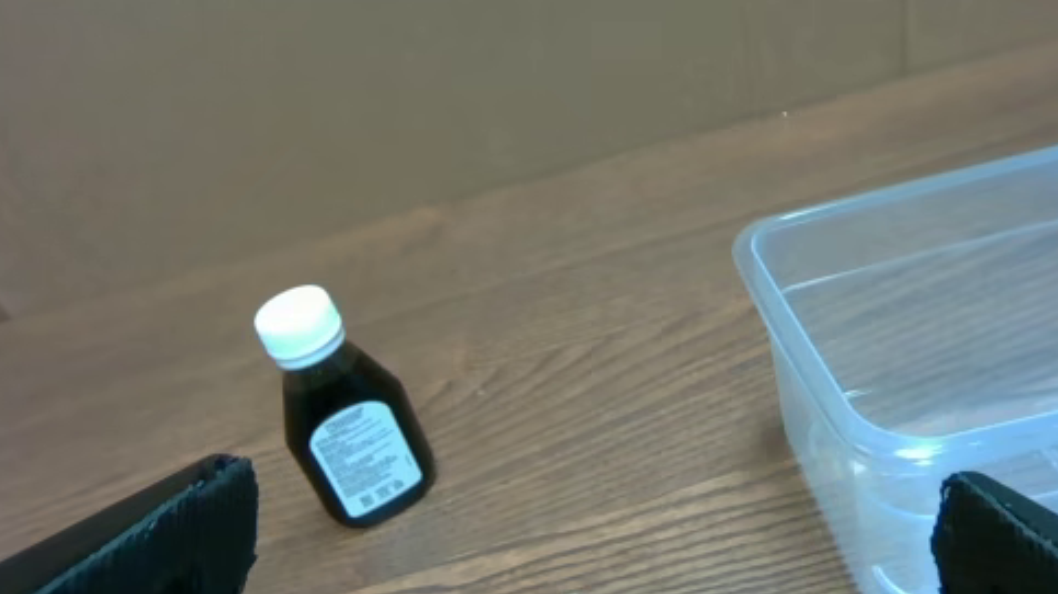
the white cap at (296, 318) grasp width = 2.9 cm
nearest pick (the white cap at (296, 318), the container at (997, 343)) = the white cap
